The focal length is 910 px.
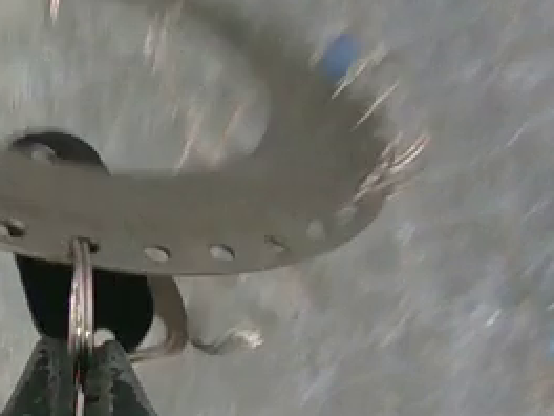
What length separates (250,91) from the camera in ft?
0.948

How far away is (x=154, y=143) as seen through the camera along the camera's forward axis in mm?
289

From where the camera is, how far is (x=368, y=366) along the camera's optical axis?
0.353m

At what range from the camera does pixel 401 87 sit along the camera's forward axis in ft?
0.991

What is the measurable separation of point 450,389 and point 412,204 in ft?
0.283

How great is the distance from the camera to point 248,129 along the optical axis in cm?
29.5

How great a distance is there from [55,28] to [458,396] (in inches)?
8.37

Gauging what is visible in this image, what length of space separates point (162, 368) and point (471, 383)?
12.1 cm

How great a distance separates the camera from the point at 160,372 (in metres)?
0.331

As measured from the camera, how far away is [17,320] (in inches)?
12.01

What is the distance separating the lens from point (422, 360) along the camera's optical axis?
0.357 metres

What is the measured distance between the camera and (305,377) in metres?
0.348

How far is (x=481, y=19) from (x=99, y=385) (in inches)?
8.49

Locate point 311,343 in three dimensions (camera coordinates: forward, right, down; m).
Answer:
(0.341, 0.011, 0.050)

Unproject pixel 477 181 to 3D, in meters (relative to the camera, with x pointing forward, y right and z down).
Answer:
(0.326, 0.065, -0.008)

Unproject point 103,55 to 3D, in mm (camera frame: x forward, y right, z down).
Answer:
(272, -53, -46)
